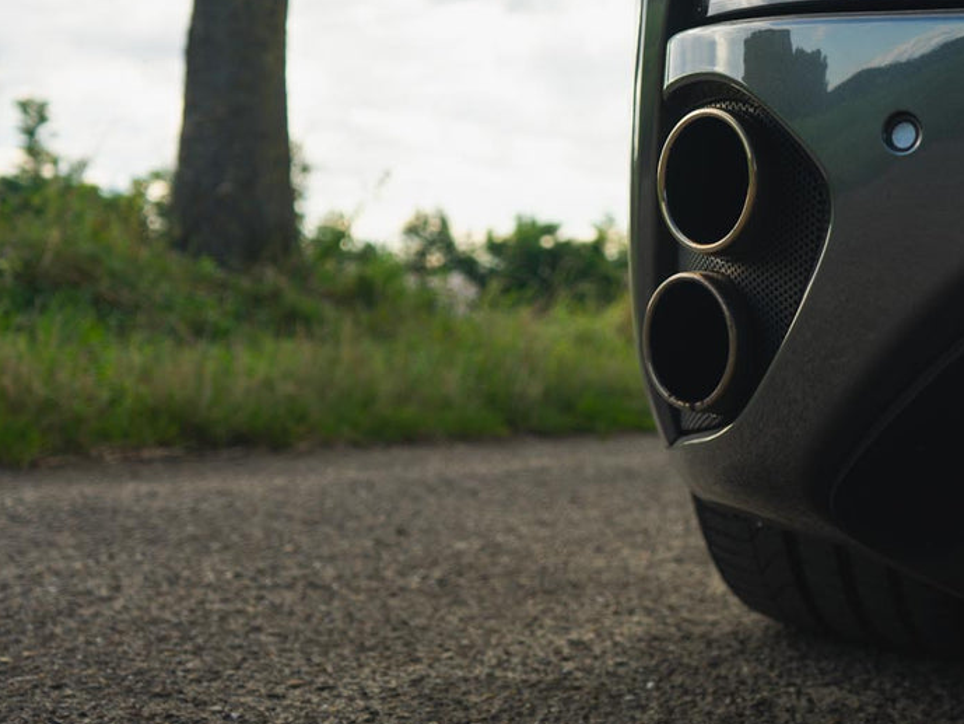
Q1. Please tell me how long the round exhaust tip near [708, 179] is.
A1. 8cm

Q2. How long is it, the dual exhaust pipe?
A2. 17cm

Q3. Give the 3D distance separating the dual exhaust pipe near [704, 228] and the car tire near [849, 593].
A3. 40cm

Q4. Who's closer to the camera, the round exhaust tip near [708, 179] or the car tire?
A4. the round exhaust tip

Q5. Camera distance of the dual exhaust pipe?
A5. 120cm

